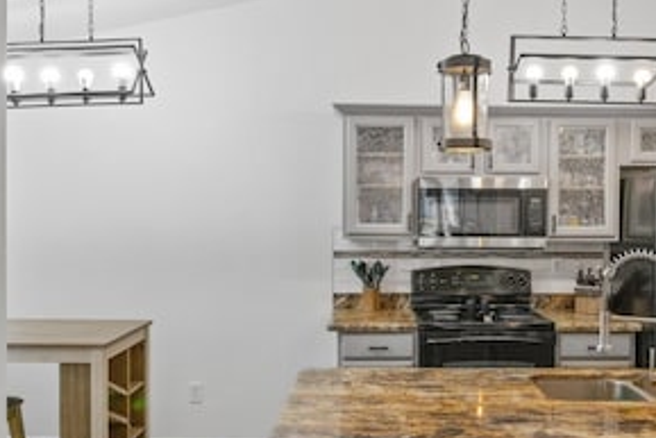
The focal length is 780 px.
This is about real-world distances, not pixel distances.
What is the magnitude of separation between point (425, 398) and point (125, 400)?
2100 millimetres

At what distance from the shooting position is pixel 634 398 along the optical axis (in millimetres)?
2522

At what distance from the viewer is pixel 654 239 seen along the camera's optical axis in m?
4.08

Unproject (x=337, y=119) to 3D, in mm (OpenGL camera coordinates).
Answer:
(63, 612, -4834)

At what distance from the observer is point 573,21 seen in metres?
4.84

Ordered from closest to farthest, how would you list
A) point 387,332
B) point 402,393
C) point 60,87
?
point 402,393 → point 60,87 → point 387,332

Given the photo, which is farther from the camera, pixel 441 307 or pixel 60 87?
pixel 441 307

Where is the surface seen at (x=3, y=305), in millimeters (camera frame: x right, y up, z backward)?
(-920, -247, -2281)

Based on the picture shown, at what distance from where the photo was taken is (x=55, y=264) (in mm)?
4900

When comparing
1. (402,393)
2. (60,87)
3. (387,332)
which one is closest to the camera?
(402,393)

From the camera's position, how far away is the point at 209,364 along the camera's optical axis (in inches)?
192

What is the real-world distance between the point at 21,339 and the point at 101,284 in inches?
47.3

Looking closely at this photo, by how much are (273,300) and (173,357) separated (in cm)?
71

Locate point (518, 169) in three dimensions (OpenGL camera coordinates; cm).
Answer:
(110, 29, -445)

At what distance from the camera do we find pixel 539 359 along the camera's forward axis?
4.17m

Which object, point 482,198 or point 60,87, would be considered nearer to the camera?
point 60,87

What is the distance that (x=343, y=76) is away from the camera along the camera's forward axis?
4.86 meters

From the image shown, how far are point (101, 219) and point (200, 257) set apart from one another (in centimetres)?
65

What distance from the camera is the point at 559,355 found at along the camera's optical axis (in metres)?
4.25

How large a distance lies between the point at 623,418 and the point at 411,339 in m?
2.10

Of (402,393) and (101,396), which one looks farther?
(101,396)

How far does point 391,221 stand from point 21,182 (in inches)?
90.1

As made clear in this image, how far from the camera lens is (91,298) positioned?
16.1ft
